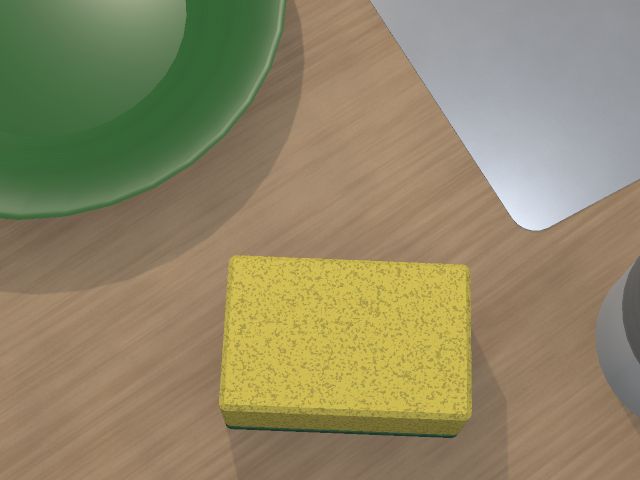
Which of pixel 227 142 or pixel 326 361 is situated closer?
pixel 326 361

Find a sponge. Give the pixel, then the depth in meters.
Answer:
(346, 347), 0.409 meters

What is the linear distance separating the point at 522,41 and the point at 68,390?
25.0cm

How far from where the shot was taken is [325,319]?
1.353 ft

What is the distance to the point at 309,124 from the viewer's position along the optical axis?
48.3 centimetres

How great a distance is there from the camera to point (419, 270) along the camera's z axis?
0.420 meters

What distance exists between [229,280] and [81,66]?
135 millimetres

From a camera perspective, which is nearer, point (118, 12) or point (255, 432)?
point (255, 432)

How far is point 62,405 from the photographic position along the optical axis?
43.9cm

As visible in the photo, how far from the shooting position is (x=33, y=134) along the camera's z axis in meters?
0.475

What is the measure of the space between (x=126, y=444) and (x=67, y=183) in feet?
0.358

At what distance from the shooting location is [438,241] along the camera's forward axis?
46.6 centimetres

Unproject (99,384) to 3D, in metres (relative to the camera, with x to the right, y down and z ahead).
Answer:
(-0.088, 0.058, 0.442)

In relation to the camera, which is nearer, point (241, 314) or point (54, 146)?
point (241, 314)

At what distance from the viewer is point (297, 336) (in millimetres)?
410

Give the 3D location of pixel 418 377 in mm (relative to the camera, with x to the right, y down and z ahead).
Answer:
(36, 50, 405)

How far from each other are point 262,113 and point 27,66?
105 millimetres

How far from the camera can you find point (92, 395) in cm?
44.0
